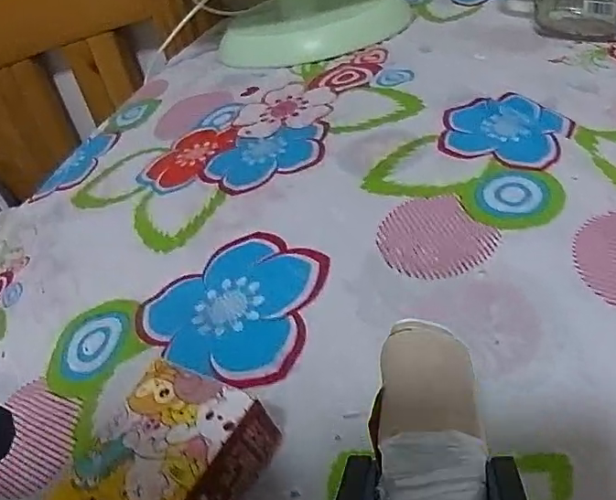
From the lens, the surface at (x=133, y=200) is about 12.8 in away.
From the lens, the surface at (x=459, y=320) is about 7.9 in away.
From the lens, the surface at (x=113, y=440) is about 6.5 in away.
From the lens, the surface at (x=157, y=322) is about 9.4 in away.
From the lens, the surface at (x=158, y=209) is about 12.2 in away.
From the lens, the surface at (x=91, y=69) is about 26.6 in away.
